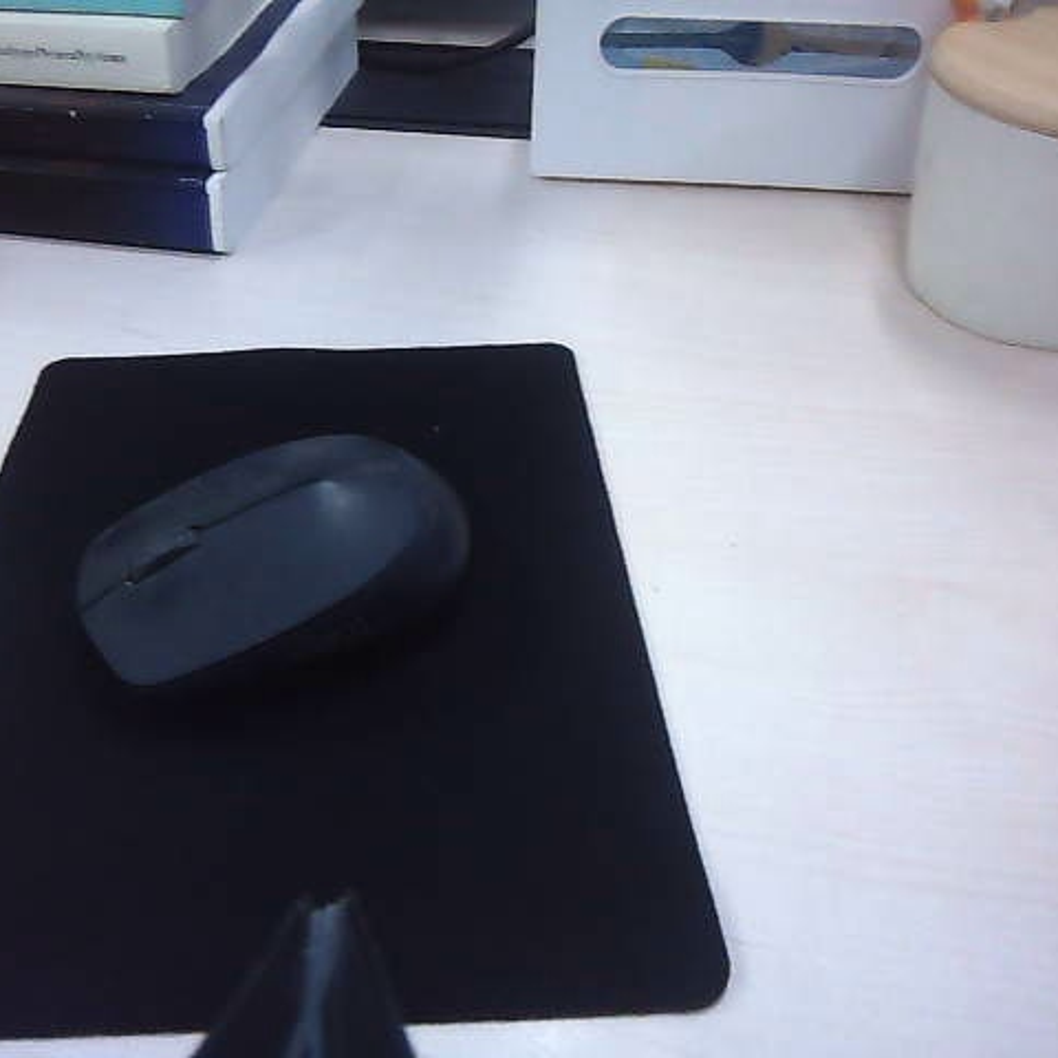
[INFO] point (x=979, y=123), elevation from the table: 7.0 centimeters
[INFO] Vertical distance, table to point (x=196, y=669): 1.7 centimeters
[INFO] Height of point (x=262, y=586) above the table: 2.8 centimeters
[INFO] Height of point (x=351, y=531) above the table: 3.4 centimeters
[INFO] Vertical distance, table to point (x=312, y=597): 2.6 centimeters
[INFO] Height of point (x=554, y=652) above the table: 0.0 centimeters
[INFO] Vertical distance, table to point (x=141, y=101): 4.9 centimeters
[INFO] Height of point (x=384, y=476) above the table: 3.5 centimeters
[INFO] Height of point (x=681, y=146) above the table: 2.0 centimeters
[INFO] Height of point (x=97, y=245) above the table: 0.0 centimeters
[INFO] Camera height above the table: 19.9 centimeters
